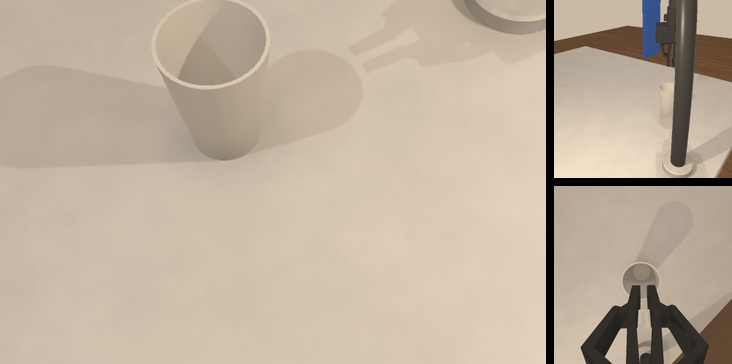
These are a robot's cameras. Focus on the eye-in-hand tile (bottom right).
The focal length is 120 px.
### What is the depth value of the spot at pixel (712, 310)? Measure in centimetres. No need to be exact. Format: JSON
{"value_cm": 39}

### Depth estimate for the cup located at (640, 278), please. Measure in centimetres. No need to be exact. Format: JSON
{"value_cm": 36}

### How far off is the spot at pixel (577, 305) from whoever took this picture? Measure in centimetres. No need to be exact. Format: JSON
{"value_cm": 39}

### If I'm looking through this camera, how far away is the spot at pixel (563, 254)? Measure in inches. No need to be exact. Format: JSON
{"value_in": 14}

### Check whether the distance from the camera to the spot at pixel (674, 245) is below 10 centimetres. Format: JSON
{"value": false}

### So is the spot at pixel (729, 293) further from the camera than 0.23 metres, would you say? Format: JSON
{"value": true}

